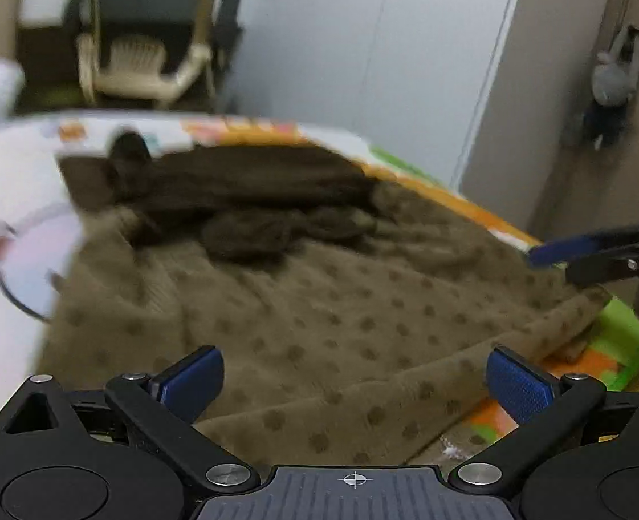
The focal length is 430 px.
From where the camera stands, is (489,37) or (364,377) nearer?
(364,377)

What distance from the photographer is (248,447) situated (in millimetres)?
176

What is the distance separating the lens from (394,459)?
0.196 meters

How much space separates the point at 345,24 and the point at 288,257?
3.422 feet

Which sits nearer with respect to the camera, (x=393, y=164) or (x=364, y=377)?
(x=364, y=377)

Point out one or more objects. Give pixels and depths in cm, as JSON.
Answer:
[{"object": "white wardrobe", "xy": [381, 2], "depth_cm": 98.5}, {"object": "beige chair", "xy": [145, 41], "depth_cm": 114.4}]

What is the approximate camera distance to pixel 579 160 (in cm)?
114.0

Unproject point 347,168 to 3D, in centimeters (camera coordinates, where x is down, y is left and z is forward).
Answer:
(-9.2, -2.7, 42.2)

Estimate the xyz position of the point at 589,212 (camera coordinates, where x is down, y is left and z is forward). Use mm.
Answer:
(-146, -842, 1146)

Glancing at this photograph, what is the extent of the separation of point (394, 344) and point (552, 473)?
20.6 centimetres

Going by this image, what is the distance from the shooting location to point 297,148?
17.14 inches

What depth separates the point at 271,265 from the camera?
1.006 feet

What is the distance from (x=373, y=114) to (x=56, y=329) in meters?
1.050

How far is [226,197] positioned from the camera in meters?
0.339

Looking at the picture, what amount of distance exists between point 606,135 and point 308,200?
42.35 inches

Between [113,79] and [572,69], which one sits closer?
[572,69]

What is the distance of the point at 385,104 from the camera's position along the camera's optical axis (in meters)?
1.060

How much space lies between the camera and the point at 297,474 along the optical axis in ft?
0.204
